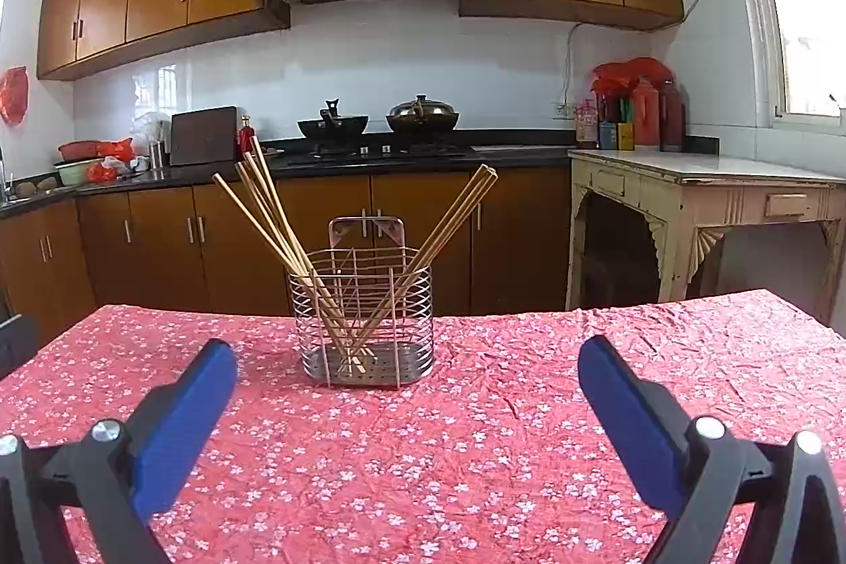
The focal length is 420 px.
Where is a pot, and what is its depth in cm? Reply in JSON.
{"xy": [415, 117], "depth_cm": 167.0}
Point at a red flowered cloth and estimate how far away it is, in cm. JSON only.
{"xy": [456, 517], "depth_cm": 24.4}
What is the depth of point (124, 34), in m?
1.572
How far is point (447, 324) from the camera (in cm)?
55.8
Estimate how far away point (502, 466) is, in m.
0.293
